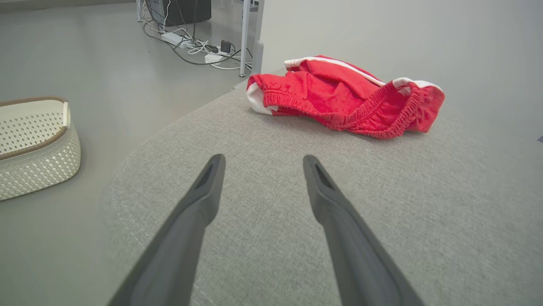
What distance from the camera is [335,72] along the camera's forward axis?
0.881 ft

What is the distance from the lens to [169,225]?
67 mm

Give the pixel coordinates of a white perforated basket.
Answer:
(35, 144)

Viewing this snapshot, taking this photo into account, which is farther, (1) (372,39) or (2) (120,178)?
(1) (372,39)

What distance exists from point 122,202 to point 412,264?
0.228 m

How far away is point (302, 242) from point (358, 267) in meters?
0.106

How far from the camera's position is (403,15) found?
1.908 ft

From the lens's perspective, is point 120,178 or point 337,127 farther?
point 337,127

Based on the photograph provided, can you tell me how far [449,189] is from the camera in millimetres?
196

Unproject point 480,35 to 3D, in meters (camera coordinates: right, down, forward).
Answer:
(0.542, -0.287, 0.507)

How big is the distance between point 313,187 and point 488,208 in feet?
0.695

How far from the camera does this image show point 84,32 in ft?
4.797

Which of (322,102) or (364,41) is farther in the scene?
(364,41)

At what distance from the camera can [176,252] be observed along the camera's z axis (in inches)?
2.39

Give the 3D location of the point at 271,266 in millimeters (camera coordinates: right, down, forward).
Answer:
(1, 82, 142)

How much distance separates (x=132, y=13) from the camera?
1.813m

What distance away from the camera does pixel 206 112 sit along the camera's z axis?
0.274 metres

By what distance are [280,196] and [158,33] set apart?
6.208 feet
